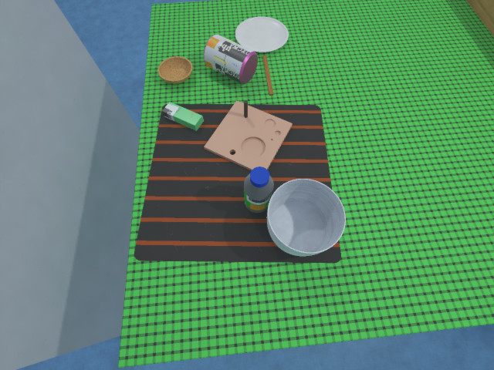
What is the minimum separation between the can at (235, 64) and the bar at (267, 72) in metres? 0.027m
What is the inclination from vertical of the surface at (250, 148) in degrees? 90 degrees
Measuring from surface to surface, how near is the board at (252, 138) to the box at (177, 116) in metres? 0.040m
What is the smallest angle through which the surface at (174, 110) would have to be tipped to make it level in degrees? 0 degrees
